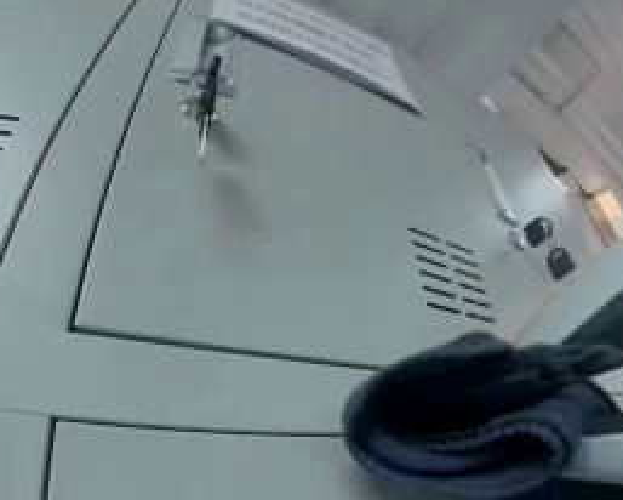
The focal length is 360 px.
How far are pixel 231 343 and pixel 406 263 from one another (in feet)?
0.40

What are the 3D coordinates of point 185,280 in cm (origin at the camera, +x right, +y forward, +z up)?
(-4.9, 13.7, -1.1)

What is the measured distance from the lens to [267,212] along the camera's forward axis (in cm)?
18.1

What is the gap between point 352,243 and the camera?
199mm

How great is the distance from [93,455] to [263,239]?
11.4 centimetres

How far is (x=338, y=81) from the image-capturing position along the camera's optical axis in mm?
312

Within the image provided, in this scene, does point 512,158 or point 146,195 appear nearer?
point 146,195

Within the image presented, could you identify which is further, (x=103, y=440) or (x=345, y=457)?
(x=345, y=457)

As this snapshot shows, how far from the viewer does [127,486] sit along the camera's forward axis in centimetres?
8.6

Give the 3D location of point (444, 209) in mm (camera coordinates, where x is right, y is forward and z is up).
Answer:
(101, 278, 32)

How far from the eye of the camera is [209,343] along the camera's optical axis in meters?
0.13

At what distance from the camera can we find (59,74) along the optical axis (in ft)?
0.55

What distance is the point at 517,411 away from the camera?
0.310 ft

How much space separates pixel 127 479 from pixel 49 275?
0.08 metres

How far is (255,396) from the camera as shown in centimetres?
12.4

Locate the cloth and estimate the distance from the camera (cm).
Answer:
(476, 423), 10.0 cm

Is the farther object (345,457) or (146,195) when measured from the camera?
(146,195)

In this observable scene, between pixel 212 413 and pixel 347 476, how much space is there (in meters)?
0.06
